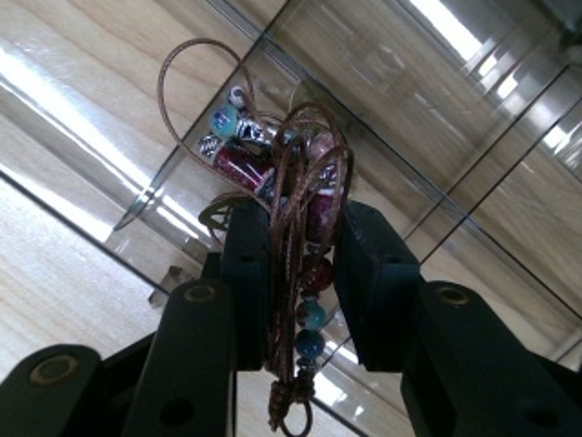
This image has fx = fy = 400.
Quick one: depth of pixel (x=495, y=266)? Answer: Around 5.4 in.
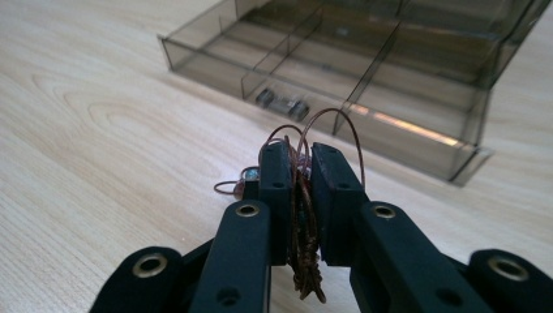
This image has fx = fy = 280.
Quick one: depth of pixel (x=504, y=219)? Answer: Around 5.7 in.
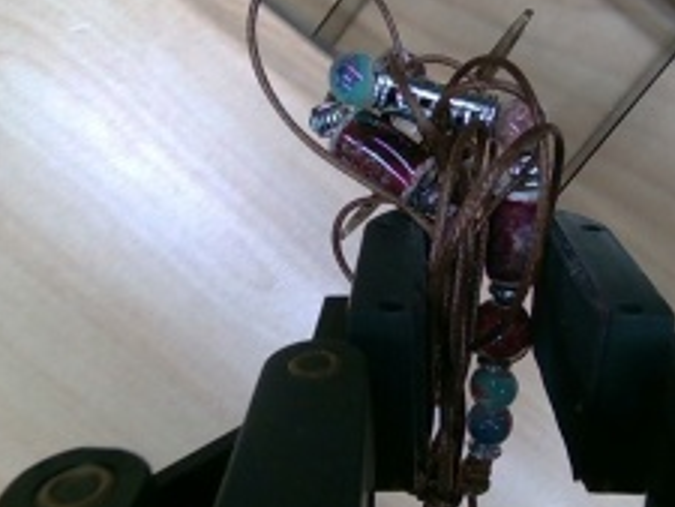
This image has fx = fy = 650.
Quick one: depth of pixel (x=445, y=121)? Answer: Around 3.4 in.
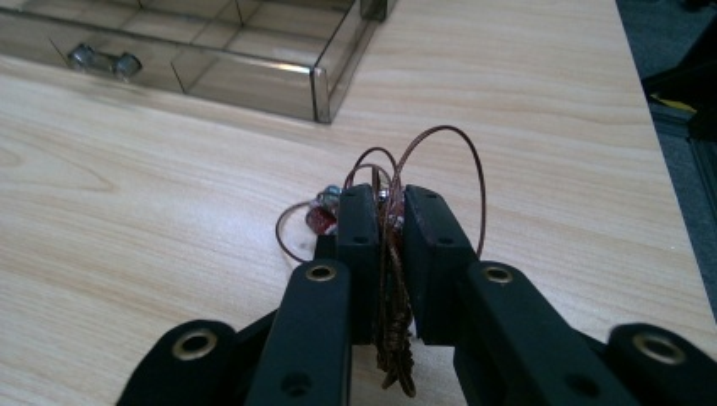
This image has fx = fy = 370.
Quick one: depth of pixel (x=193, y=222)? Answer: Around 5.6 in.
